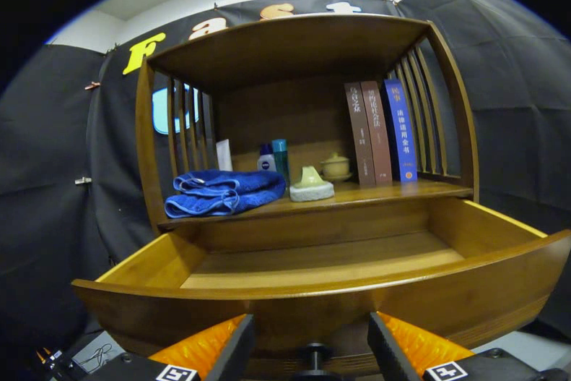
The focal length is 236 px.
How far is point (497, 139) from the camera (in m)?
0.644
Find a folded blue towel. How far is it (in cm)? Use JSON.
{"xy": [224, 193], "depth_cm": 35.5}
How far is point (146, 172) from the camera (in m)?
0.314
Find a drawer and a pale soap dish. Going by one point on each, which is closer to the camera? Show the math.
Drawer: at (314, 294), depth ~ 13.5 cm
Pale soap dish: at (311, 185), depth ~ 37.7 cm
Comparison: 13.5 < 37.7
Closer to the camera: drawer
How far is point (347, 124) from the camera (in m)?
0.613
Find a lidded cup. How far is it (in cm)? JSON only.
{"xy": [336, 166], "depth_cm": 55.2}
